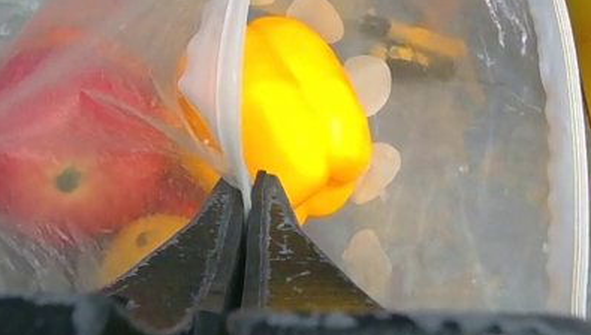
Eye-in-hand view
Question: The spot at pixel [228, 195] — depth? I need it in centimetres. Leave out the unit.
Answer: 12.5

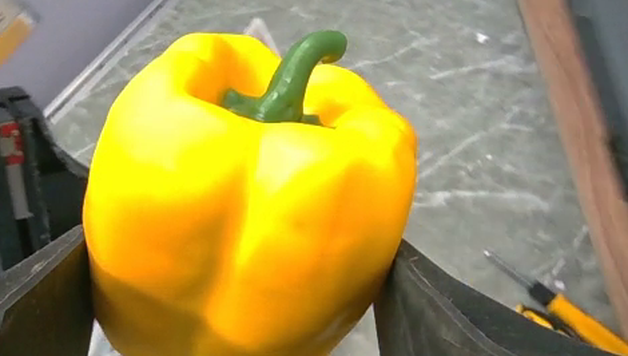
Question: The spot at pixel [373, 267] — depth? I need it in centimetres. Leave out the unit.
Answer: 11.7

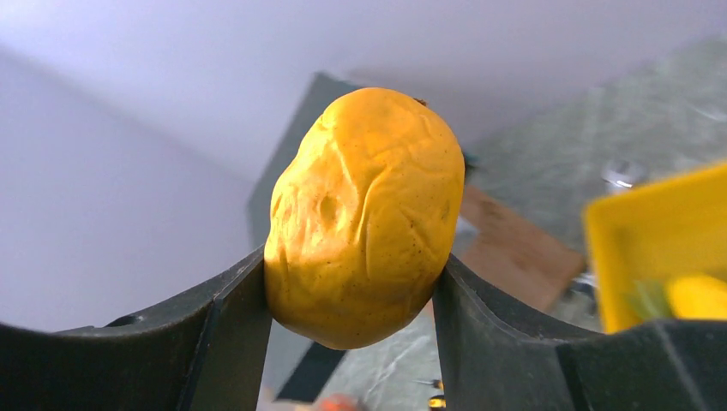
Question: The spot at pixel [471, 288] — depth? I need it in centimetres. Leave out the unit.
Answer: 9.7

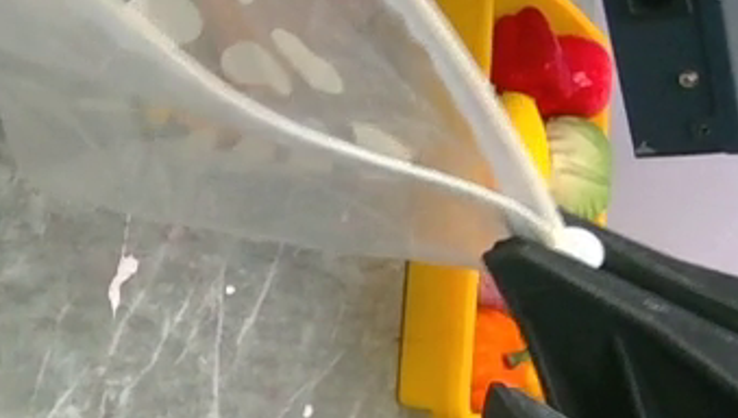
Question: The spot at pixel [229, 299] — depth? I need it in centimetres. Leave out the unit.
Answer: 54.6

